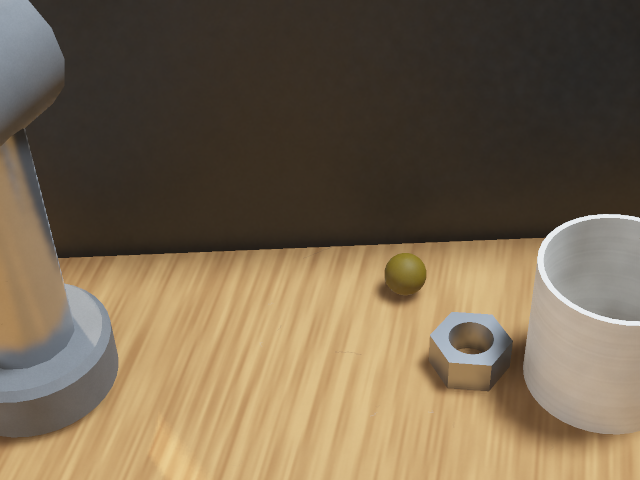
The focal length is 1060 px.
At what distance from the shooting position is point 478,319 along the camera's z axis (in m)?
0.583

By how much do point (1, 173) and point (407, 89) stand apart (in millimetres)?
231

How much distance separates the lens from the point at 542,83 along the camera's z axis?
59.2 cm

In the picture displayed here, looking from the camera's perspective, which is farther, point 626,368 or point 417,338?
point 417,338

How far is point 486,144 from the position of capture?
61.8 centimetres

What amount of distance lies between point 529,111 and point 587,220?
0.082 metres

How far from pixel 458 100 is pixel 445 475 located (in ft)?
0.683

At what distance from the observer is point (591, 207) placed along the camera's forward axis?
650 mm

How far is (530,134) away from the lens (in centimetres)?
61.4

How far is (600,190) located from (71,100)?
31.6 cm

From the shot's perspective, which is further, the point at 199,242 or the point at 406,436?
the point at 199,242

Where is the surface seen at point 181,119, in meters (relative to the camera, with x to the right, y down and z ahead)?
(-0.078, -0.068, 0.601)

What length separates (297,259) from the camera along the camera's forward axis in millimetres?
657

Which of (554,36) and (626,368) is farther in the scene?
(554,36)

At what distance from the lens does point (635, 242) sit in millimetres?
561

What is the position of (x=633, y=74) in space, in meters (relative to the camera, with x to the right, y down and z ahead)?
(0.174, -0.092, 0.590)

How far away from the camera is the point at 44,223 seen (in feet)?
1.689
